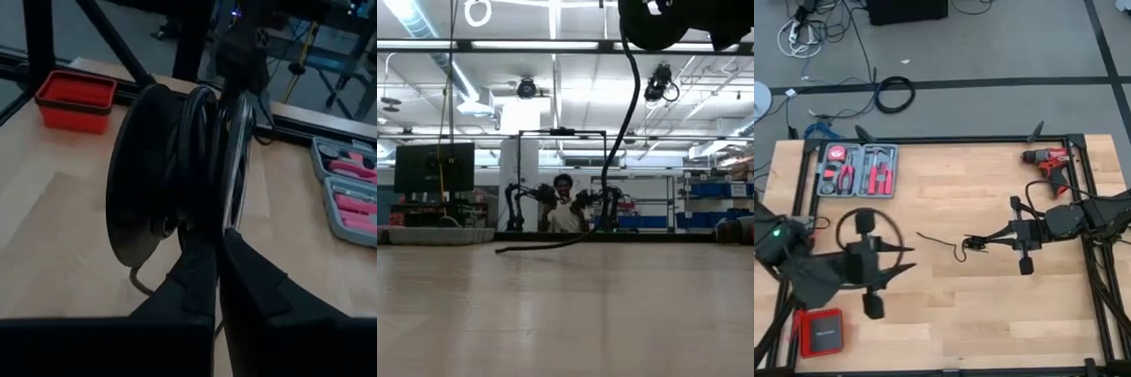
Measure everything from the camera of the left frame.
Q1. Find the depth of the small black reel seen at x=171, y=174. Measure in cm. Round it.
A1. 12 centimeters

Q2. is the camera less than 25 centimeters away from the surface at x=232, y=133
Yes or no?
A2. yes

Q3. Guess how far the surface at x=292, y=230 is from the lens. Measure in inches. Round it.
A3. 18 inches

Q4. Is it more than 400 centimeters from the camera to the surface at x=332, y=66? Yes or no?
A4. no

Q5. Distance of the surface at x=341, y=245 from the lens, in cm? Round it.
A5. 46 centimeters

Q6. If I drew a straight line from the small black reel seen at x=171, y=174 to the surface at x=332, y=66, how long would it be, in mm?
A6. 3112 millimeters

